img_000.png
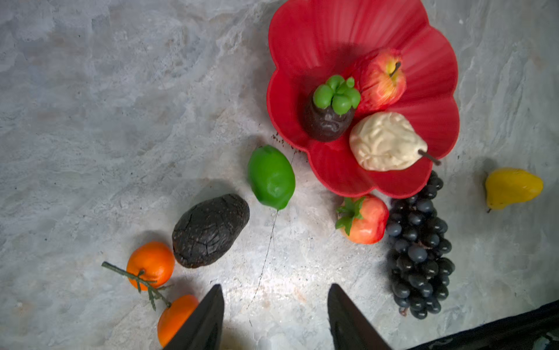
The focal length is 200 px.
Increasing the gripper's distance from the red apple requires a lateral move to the left.
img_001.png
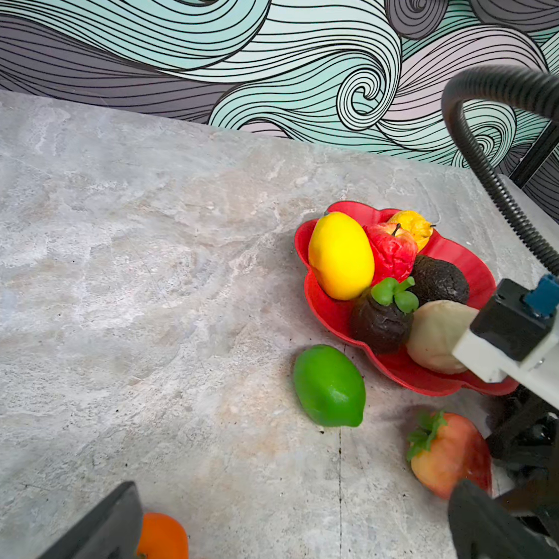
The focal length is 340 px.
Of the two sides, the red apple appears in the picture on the right.
